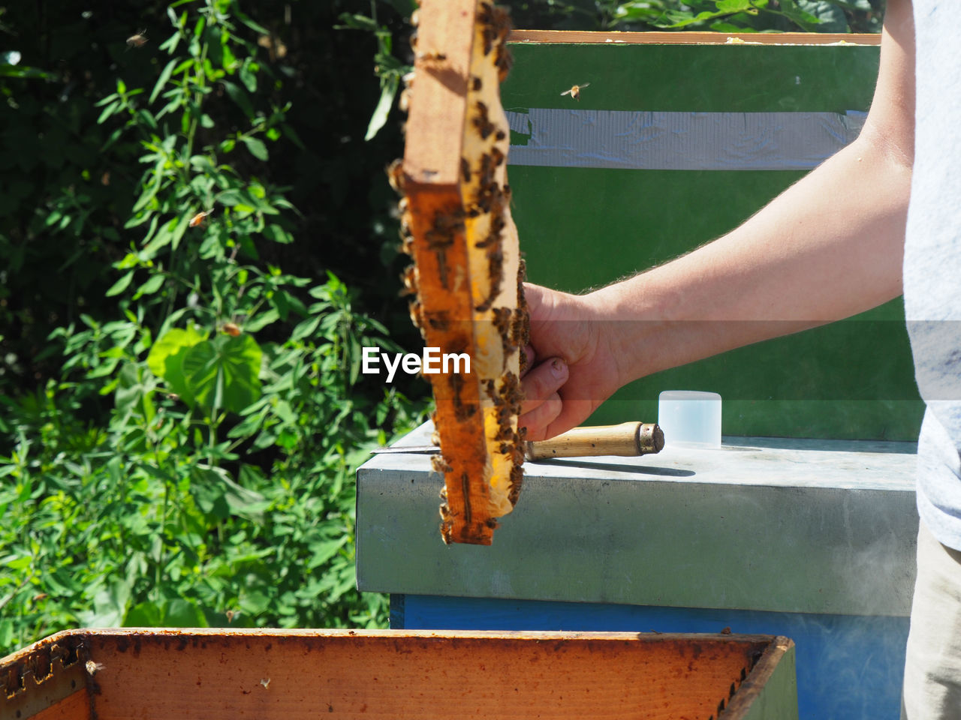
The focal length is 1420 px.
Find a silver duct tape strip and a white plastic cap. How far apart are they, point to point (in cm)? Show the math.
Silver duct tape strip: at (679, 139), depth ≈ 124.2 cm
White plastic cap: at (689, 418), depth ≈ 118.2 cm
Gap across the image ≈ 24.2 cm
Depth gap = 124.2 − 118.2 = 6.0 cm
Distance = √(gap across the image² + depth gap²) = √(24.2² + 6.0²) = 24.9 cm
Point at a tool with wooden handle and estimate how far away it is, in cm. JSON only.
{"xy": [577, 442], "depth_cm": 108.7}
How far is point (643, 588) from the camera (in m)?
1.039
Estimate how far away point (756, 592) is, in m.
1.018
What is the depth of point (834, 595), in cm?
100.2
